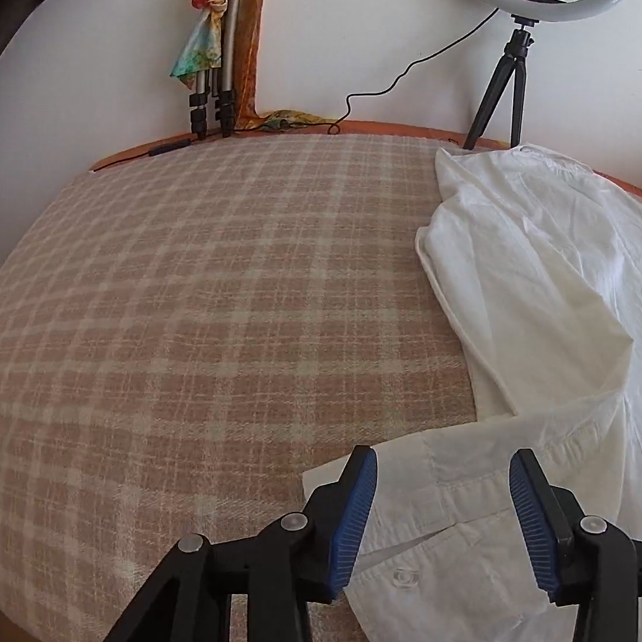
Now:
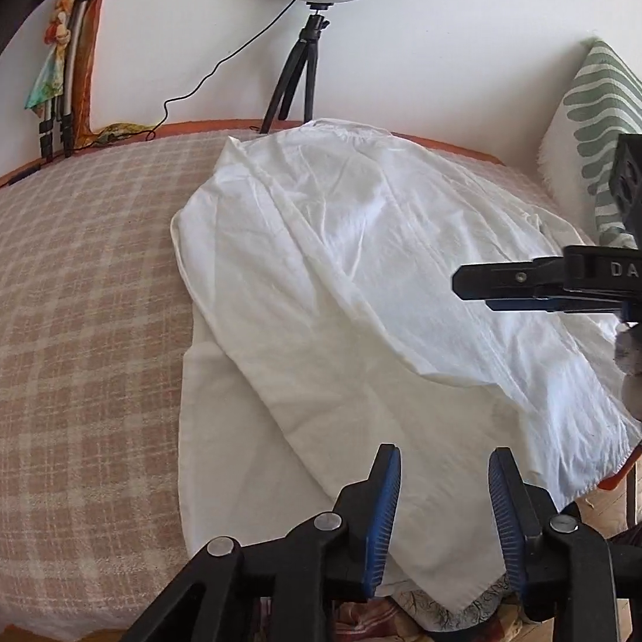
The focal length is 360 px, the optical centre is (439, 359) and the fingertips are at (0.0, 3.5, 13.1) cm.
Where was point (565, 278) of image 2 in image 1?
out of view
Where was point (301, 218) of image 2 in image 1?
[569, 268]
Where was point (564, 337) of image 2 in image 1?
out of view
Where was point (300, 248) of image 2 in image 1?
[573, 305]
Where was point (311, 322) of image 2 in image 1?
[598, 395]
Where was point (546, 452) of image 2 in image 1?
out of view
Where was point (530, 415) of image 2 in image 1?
out of view
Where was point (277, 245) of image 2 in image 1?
[553, 298]
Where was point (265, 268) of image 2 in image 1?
[546, 324]
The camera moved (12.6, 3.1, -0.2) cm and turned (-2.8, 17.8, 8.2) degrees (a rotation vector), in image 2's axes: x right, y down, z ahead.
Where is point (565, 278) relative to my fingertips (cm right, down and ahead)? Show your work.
In image 1: out of view, so can't triangulate
Depth ≈ 14.3 cm
Right of the camera ≈ 5.3 cm
Down from the camera ≈ -3.5 cm
Offset = (right, down, depth) - fingertips = (5.3, -3.5, 14.3) - (0.0, 3.5, 13.1) = (5.3, -7.0, 1.2) cm
Is that point where the fingertips would close? no
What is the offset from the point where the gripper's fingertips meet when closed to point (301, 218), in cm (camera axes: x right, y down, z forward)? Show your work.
In image 1: (569, 268)
Lens distortion: too large to triangulate
Depth ≈ 29.3 cm
Right of the camera ≈ -12.5 cm
Down from the camera ≈ -12.8 cm
Offset = (right, down, depth) - fingertips = (-12.5, -12.8, 29.3) - (0.0, 3.5, 13.1) = (-12.5, -16.3, 16.2) cm
Is that point where the fingertips would close? no
